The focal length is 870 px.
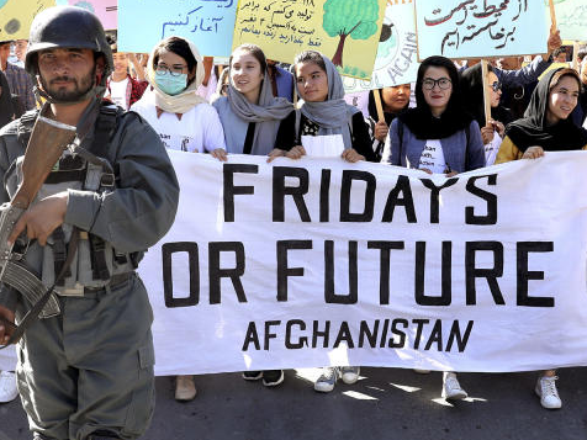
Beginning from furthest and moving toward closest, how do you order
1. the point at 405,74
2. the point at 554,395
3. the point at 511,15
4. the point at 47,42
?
1. the point at 405,74
2. the point at 511,15
3. the point at 554,395
4. the point at 47,42

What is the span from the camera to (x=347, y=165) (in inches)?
186

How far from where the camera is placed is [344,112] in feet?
16.2

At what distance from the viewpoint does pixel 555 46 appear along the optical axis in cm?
753

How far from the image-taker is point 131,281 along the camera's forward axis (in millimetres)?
2812

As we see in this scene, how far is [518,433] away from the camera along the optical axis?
4240 millimetres

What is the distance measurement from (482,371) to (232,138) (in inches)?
75.7

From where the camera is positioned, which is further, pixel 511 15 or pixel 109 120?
pixel 511 15

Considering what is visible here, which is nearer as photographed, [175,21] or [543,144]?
[543,144]

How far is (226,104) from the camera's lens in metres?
5.14

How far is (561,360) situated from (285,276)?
158 cm

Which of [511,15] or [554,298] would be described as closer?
[554,298]

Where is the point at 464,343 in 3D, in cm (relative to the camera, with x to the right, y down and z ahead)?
(94, 68, 473)

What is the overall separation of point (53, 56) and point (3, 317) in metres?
0.81

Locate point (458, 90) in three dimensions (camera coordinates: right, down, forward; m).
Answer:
(0.95, -0.75, 5.07)

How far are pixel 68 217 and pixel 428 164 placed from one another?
2919 mm

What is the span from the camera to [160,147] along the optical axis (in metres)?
2.70

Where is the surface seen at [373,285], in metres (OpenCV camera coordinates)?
(0.44, 0.36, 4.76)

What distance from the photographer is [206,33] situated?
602cm

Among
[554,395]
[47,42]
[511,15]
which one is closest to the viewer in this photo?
[47,42]

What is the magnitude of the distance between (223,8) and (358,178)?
202cm

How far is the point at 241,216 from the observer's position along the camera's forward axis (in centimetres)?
471

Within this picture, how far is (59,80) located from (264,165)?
214 centimetres
